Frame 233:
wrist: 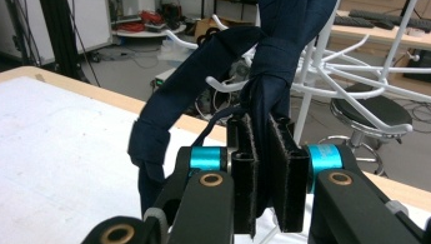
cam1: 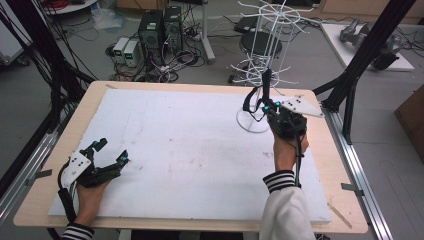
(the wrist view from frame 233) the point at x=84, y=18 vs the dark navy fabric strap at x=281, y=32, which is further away point at x=84, y=18
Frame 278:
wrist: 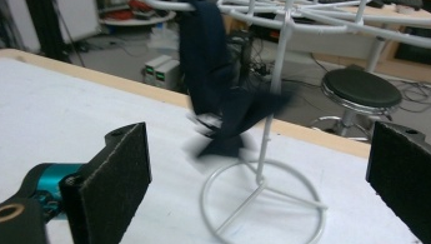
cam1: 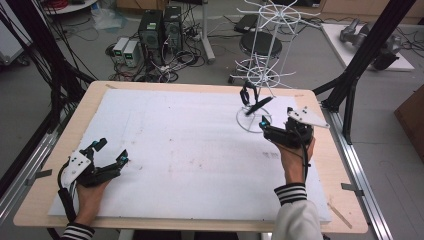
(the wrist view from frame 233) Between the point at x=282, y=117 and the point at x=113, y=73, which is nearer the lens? point at x=282, y=117
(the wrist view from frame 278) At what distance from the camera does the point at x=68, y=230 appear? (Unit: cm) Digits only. 26.6
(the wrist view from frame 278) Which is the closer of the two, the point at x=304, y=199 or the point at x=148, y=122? point at x=304, y=199
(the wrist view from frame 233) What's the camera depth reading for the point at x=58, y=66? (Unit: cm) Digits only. 139.5
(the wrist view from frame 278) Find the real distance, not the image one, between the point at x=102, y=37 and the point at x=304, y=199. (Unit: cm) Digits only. 279.1
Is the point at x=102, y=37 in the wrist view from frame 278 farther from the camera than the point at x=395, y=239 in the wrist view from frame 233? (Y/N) Y
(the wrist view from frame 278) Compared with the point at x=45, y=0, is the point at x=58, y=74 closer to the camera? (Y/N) Y
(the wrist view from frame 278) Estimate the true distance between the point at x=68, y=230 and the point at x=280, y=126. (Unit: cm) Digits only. 32.3
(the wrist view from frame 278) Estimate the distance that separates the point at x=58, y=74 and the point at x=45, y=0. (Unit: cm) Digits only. 94.3
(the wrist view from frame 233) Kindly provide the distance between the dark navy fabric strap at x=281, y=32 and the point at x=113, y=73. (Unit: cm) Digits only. 232.1
